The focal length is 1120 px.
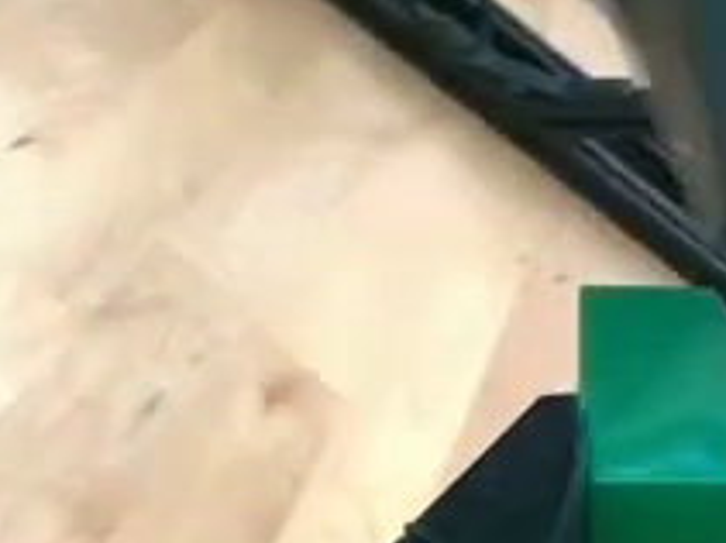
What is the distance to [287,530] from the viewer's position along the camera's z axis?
0.40m

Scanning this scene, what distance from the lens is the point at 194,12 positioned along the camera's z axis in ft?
1.72

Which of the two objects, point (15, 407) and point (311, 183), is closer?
point (15, 407)

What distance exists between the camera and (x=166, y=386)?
412mm

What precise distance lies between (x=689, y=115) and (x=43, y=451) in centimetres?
31.3

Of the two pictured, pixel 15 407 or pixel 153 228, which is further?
pixel 153 228

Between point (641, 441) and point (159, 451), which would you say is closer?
point (641, 441)

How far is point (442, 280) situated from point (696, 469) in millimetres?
418

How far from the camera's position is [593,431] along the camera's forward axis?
9.7cm

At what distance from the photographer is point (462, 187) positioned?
55.0cm

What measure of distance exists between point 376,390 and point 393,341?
0.087 ft

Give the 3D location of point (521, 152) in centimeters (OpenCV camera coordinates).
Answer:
(8.5, -6.3, 59.1)

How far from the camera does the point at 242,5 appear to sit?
54.3 cm

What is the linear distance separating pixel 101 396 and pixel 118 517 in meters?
0.04

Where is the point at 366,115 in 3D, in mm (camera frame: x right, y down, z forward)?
(3, -75, 544)

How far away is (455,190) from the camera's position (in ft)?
1.80

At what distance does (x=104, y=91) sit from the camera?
47.2 cm

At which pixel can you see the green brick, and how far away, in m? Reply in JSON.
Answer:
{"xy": [693, 541], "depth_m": 0.089}
